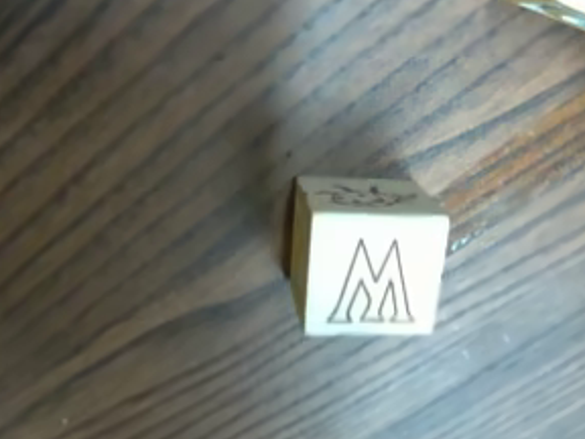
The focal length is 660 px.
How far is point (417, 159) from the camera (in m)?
0.168
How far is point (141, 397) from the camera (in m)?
0.180
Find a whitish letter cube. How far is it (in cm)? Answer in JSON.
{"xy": [370, 238], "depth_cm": 14.2}
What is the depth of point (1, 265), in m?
0.157
